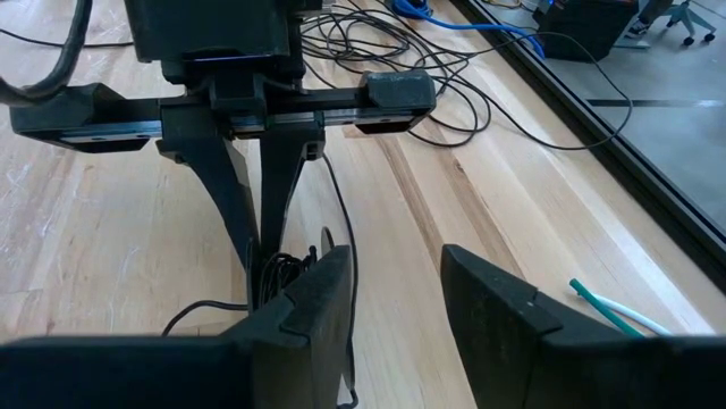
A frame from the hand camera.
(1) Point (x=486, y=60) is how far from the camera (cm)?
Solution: 42.5
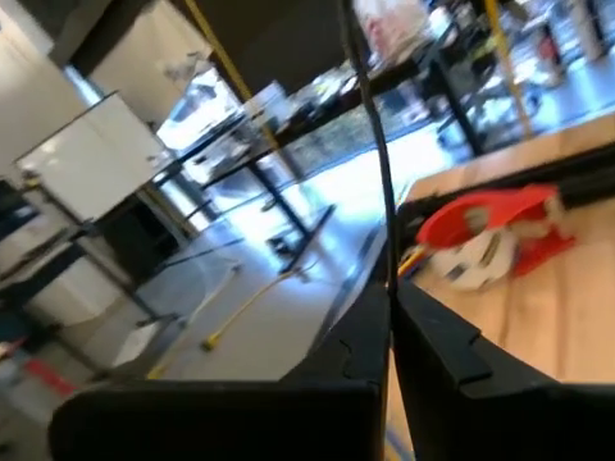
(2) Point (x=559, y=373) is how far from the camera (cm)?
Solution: 27.0
